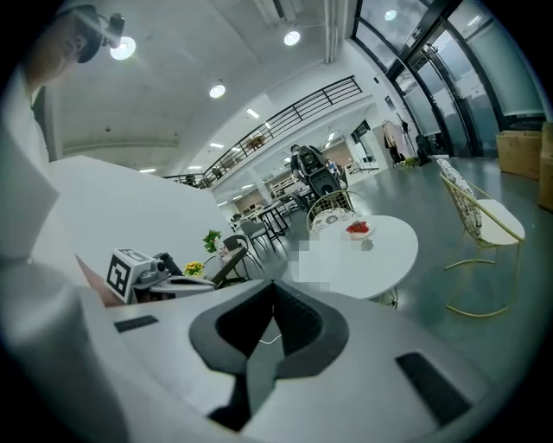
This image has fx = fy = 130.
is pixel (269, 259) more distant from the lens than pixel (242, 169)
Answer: no
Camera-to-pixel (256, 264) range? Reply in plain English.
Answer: Estimated at 8.1 feet.
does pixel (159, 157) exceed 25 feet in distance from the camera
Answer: no
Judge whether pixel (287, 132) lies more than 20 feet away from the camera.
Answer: no
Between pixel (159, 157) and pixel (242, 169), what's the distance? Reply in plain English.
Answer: About 12.2 feet apart.
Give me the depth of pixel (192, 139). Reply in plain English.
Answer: 13.9 feet or so.
